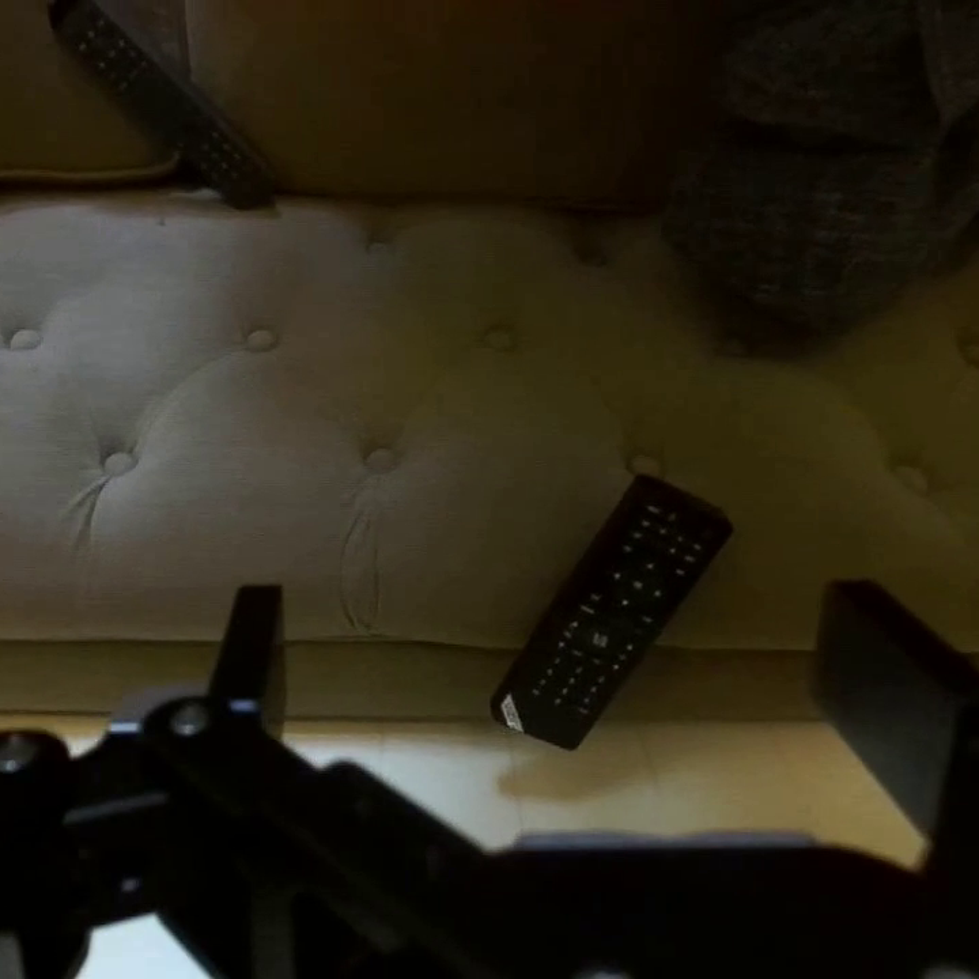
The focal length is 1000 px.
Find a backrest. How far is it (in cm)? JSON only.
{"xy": [18, 101], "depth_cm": 70.8}
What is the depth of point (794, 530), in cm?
56.5
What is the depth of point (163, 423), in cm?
61.5
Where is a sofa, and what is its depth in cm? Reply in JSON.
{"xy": [445, 110], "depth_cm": 70.0}
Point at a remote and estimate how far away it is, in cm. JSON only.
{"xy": [612, 612], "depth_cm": 52.4}
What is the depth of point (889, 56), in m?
0.506
